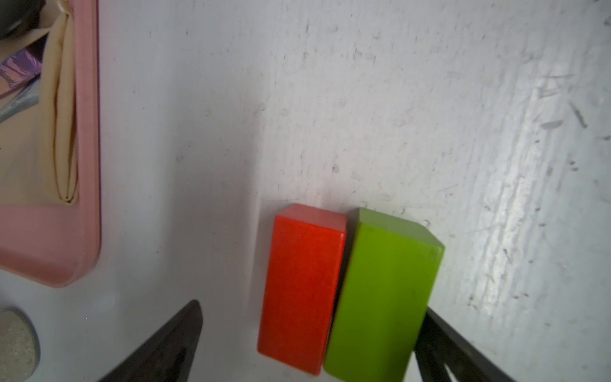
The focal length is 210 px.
Considering the red brick seen at <302, 288> and the green brick seen at <383, 297>, the one nearest the gripper tips turns out to be the red brick.
